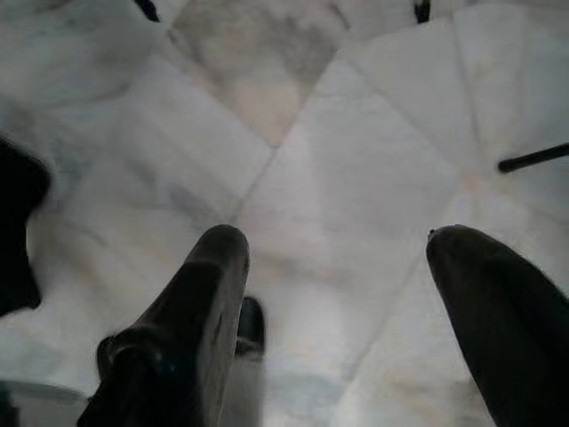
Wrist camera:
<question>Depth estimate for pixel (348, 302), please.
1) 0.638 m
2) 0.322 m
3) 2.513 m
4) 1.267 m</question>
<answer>1) 0.638 m</answer>
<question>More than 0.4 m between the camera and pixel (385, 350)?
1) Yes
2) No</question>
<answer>1) Yes</answer>
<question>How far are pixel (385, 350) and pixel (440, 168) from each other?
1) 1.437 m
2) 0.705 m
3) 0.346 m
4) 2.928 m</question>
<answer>3) 0.346 m</answer>
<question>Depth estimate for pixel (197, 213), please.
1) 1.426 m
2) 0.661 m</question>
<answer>2) 0.661 m</answer>
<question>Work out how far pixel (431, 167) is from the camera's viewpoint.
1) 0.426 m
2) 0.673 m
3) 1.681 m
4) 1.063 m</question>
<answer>2) 0.673 m</answer>
